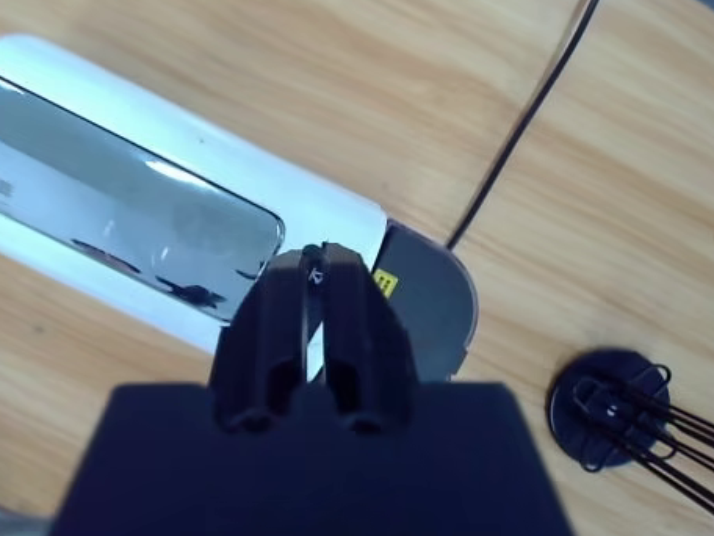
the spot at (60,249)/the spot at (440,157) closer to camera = the spot at (60,249)
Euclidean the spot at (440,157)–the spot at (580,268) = 0.160 meters
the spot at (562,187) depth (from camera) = 0.426 meters
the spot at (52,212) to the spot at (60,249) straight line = 0.016 meters
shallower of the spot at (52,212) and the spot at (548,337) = the spot at (52,212)
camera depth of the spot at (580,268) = 0.432 meters
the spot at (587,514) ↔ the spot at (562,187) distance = 0.305 meters
